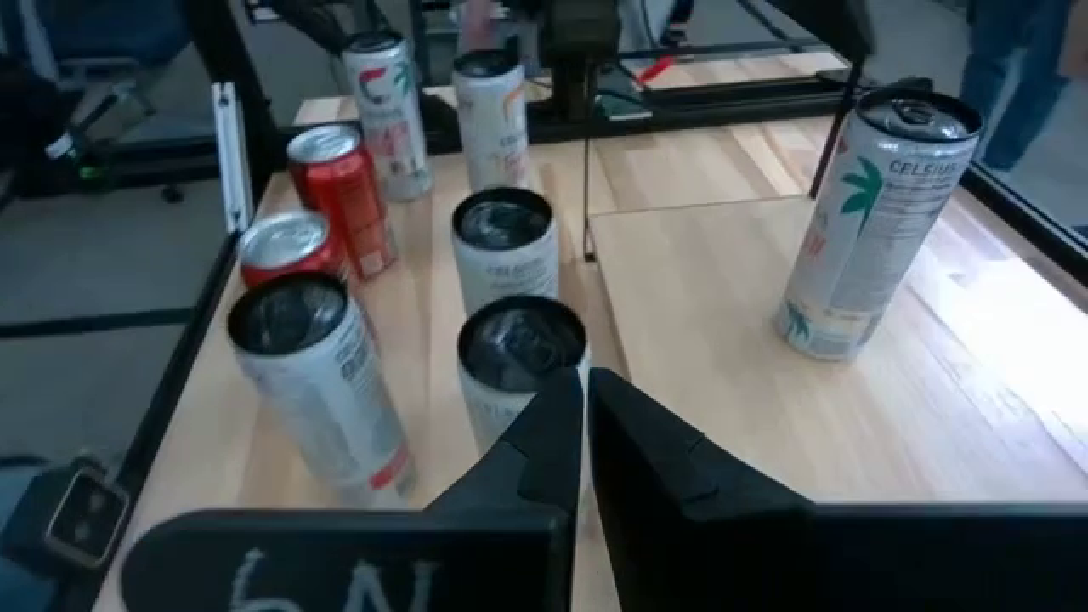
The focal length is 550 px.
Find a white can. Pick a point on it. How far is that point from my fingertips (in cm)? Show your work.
Where the fingertips would meet: pixel (594, 395), depth ≈ 10.9 cm
White can: pixel (504, 220), depth ≈ 29.2 cm
Ahead = object depth − fingertip depth = 29.2 − 10.9 = 18.3 cm
Right of the fingertips ≈ -3.0 cm
Down from the fingertips ≈ -6.1 cm
Straight-line distance = √(ahead² + right² + down²) = √(18.3² + (-3.0)² + (-6.1)²) = 19.5 cm
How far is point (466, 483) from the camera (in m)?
0.063
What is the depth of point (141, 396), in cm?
148.9
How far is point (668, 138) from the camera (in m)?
0.650
